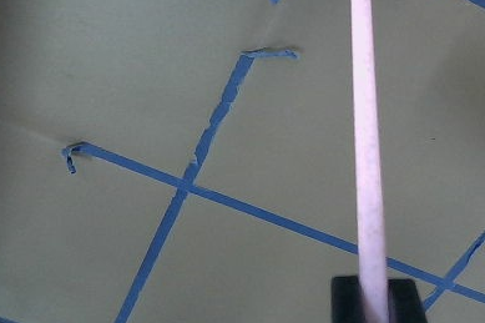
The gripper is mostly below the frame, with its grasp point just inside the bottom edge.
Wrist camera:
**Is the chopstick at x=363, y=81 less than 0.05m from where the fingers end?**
No.

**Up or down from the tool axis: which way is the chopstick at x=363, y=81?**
Up.

